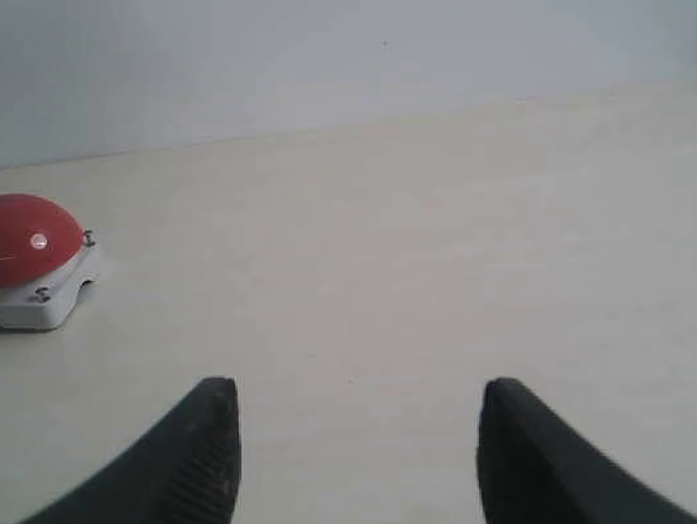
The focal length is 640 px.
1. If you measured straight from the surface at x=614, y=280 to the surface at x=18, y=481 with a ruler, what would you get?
14.3 inches
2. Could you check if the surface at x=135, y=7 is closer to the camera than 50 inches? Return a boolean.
true
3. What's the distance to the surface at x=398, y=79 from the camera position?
25.2 inches
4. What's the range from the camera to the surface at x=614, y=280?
16.3 inches
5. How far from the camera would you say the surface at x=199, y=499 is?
3.7 inches
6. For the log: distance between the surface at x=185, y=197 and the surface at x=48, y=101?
7.2 inches
